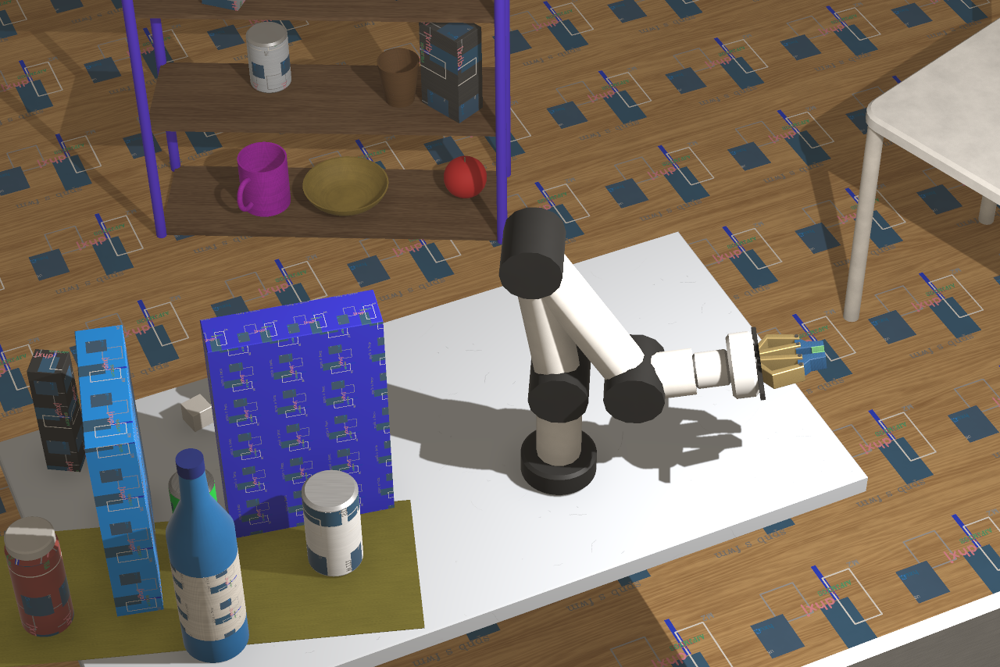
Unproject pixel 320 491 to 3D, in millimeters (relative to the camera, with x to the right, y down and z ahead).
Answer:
(-207, 183, 2640)

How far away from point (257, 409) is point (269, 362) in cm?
7.3

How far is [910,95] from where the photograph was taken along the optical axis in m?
3.76

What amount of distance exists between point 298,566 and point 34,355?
40.5 centimetres

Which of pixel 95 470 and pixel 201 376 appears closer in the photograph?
pixel 95 470

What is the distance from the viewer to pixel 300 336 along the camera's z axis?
8.372 feet

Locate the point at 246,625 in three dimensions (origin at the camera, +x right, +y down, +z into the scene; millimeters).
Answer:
(-291, 335, 2620)

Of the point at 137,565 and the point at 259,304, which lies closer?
the point at 137,565

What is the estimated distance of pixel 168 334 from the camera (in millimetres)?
4028

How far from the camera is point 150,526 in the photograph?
2603 millimetres

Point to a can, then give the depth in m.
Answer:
(332, 522), 2.635 m

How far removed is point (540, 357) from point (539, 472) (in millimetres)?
182

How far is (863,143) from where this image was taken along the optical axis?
4396 mm

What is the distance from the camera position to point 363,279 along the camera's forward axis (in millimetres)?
4128

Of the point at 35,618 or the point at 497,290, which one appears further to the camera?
the point at 497,290

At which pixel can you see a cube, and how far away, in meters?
[197, 412], 2.865 meters

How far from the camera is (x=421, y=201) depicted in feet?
14.01

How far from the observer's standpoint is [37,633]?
2634mm

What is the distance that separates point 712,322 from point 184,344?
1294 mm
